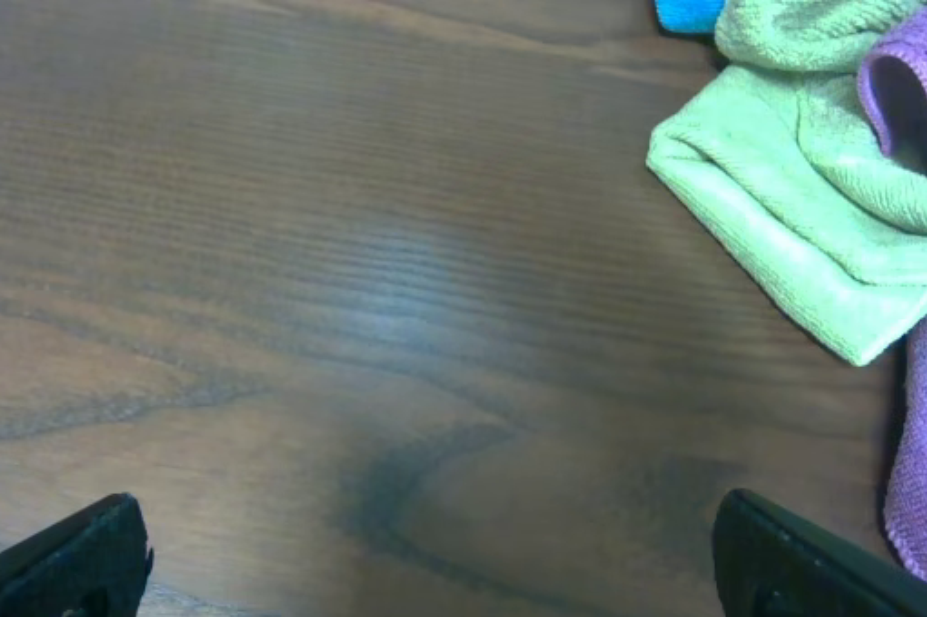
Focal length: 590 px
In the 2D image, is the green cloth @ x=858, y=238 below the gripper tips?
no
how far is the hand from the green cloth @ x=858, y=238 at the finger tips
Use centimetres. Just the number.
20.2
